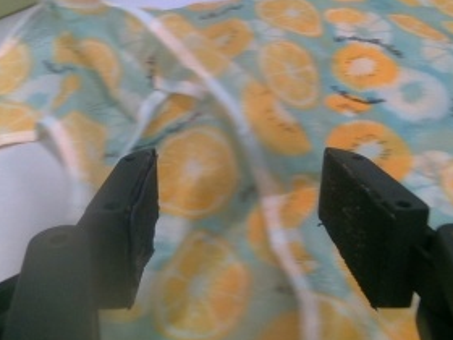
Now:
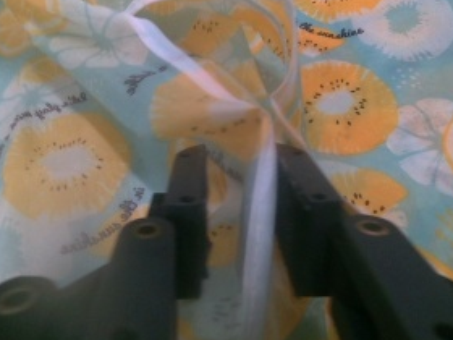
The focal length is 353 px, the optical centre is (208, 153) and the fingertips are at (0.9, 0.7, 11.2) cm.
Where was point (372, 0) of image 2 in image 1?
[390, 78]
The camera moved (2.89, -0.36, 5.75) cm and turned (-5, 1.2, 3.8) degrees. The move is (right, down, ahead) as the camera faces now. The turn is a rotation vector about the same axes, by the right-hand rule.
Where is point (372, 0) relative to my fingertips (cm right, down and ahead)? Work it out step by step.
Match in image 1: (390, 78)
Lens distortion: small
Corrected for the turn = (390, 78) rotated by (5, -1.2, -3.8) degrees = (379, 34)
Parallax in y = 34 - 0 = 34 px
Pixels from centre = 34 - 153 = -119 px
Depth = (focal length × move down - pixels from centre × move ahead) / parallax = (353 × (-0.36) - (-119) × 5.75) / 34 = (-127.08 - (-684.25)) / 34 = 557.17 / 34 = 16.4 cm
Right of the camera = (x - centre x) × depth / focal length = (372 - 208) × 16.4 / 353 = 7.6 cm
Down from the camera = (y - centre y) × depth / focal length = (0 - 153) × 16.4 / 353 = -7.1 cm
Offset = (right, down, depth) - fingertips = (7.6, -7.1, 16.4) - (0.9, 0.7, 11.2) = (6.7, -7.8, 5.2) cm
Is that point where the fingertips would close? no
